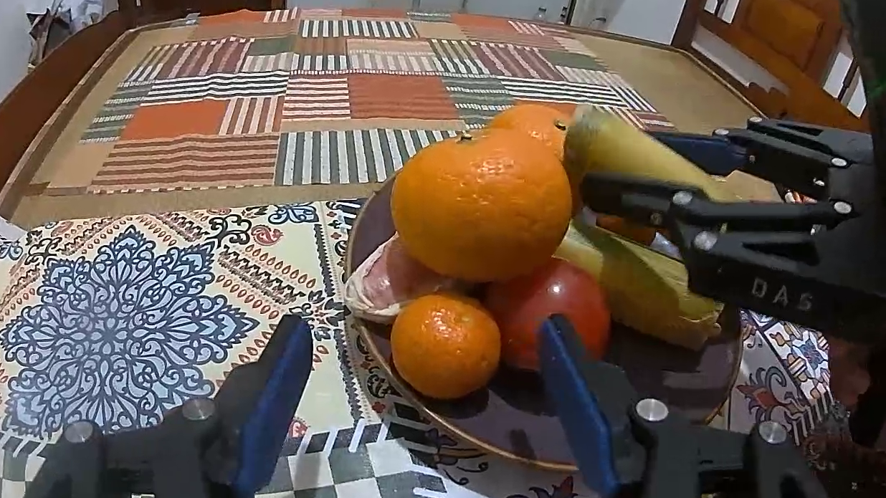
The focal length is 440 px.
Query: From the patterned cloth at column 126, row 322, which vertical direction in the image leads to the dark plate at column 499, row 429? Say up or down.
Result: Down
Query: To get to the patterned cloth at column 126, row 322, must the dark plate at column 499, row 429 move right or left in the picture?
Result: Left
Query: Given that the patterned cloth at column 126, row 322 won't move, must the small orange at column 445, row 345 go left or right to reach it?
Result: Left
Query: Is the dark plate at column 499, row 429 located up or down from the small orange at column 445, row 345, as seen in the picture?
Result: Down
Query: Suppose the fingers open to 22 mm. Is the small orange at column 445, row 345 too wide to slip between them?
Result: Yes
